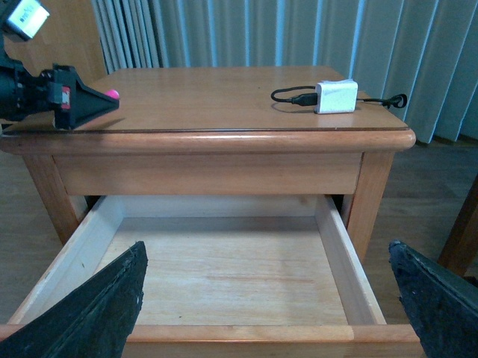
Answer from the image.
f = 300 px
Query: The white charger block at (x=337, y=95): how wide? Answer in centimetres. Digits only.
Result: 4.8
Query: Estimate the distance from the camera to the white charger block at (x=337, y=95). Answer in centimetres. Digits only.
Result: 35.8
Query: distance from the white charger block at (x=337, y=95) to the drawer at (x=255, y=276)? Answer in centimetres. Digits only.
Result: 25.9
